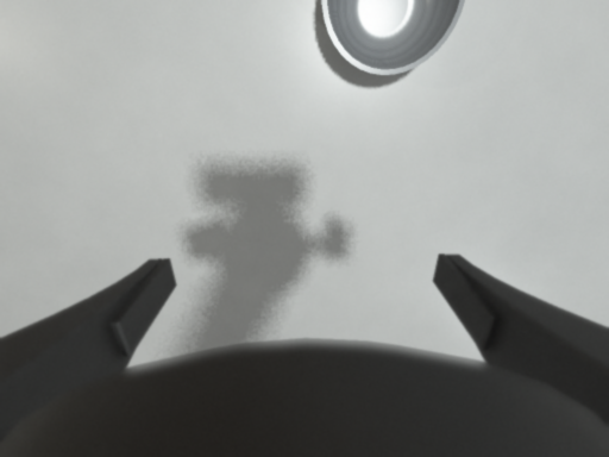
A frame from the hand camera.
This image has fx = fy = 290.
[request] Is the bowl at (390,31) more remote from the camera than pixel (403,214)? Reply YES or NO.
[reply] NO
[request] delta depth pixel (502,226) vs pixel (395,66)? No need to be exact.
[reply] Pixel (502,226) sits 68 millimeters further back.
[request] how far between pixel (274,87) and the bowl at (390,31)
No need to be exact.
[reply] It's about 88 millimeters.
